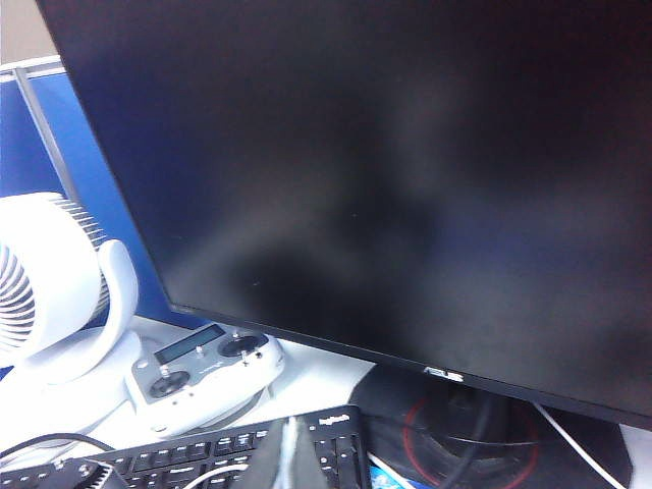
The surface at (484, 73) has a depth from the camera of 23 cm.
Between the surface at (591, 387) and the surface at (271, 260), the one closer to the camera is the surface at (591, 387).
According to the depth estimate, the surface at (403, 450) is 44 cm from the camera.
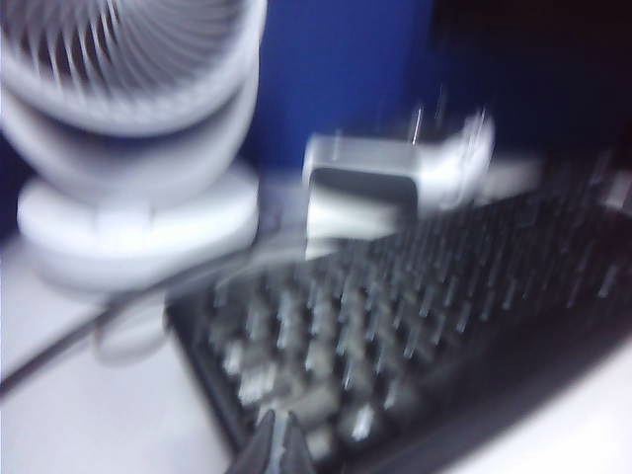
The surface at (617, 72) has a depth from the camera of 44 cm.
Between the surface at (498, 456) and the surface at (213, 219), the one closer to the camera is the surface at (498, 456).
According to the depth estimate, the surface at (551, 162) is 54 cm from the camera.
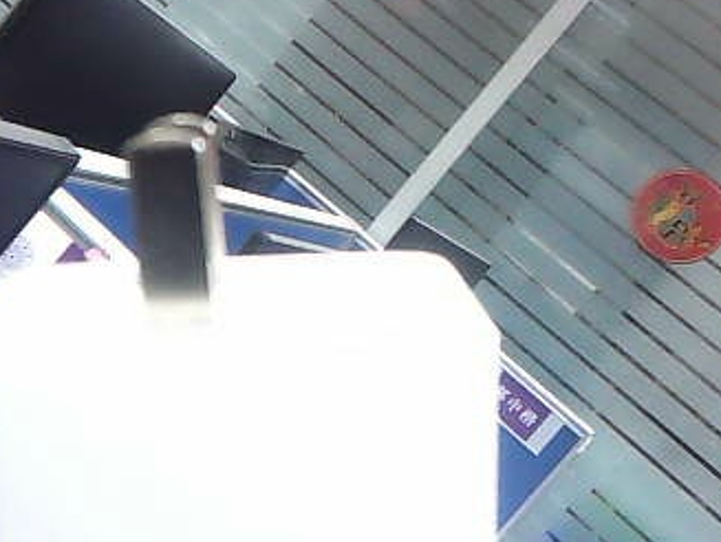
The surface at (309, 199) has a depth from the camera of 180 cm.
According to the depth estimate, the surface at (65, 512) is 8 cm from the camera.
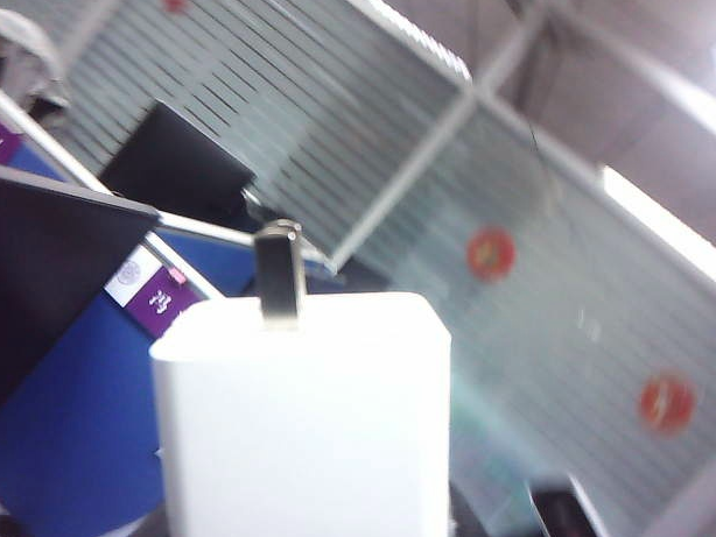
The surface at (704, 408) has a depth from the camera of 146 cm.
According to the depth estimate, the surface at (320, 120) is 186 cm from the camera.
